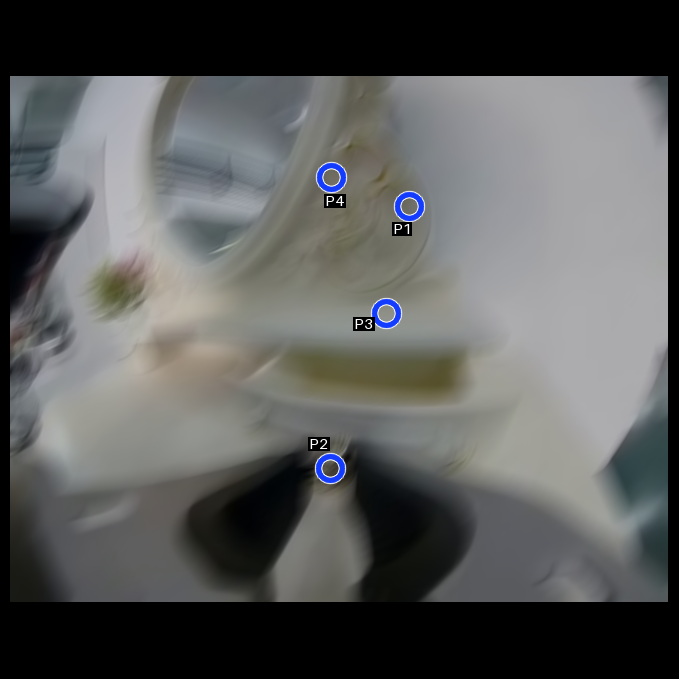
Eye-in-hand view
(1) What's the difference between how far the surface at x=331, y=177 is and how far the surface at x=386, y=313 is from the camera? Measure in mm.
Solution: 38 mm
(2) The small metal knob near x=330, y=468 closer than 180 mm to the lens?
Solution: yes
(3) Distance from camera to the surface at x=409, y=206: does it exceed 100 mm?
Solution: yes
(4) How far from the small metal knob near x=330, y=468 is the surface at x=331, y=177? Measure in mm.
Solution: 290 mm
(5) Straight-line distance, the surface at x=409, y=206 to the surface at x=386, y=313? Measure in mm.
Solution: 129 mm
